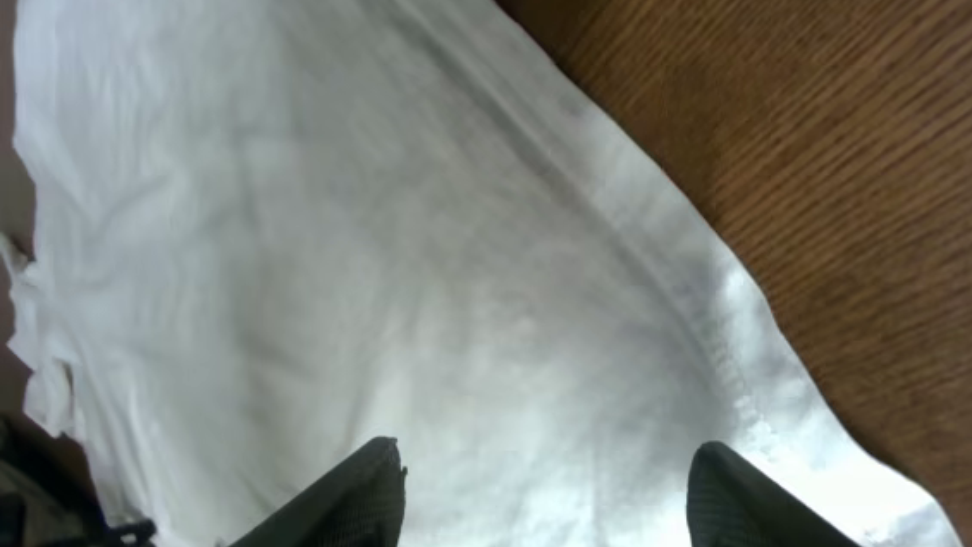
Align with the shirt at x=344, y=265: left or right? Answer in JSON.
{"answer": "left"}
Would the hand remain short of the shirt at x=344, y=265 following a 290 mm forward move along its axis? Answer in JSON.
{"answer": false}
